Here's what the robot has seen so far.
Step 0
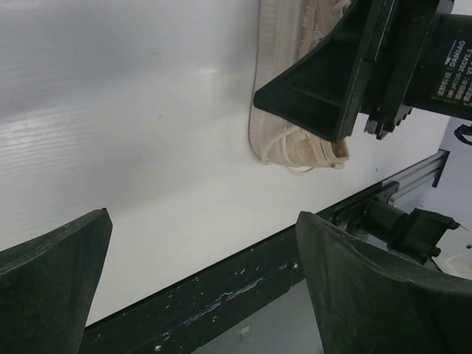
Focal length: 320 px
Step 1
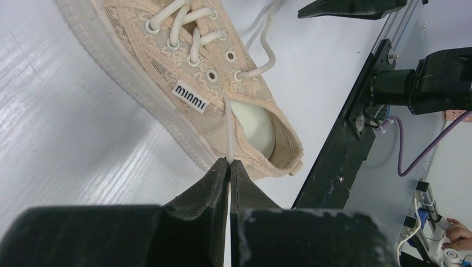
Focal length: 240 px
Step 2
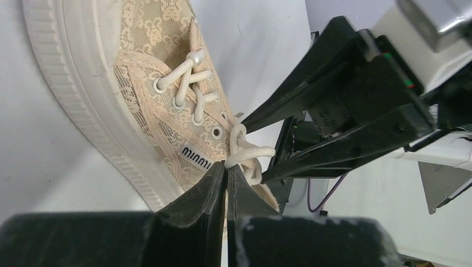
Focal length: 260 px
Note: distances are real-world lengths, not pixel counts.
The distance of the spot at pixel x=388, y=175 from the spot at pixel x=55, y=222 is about 2.624m.
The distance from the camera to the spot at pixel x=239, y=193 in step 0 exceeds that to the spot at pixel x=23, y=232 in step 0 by 0.137m.
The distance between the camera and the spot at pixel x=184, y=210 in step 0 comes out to 0.321m.
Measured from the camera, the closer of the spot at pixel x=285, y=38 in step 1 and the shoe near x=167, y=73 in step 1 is the shoe near x=167, y=73 in step 1.
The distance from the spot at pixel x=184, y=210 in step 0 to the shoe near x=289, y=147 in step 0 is 0.120m.
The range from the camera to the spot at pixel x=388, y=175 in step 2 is 2.238m.
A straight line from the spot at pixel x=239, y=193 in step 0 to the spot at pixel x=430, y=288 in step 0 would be 0.301m long.
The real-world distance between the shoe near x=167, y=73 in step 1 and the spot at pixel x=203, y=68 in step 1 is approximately 0.024m.
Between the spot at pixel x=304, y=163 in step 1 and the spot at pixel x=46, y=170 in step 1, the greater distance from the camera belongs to the spot at pixel x=304, y=163 in step 1.
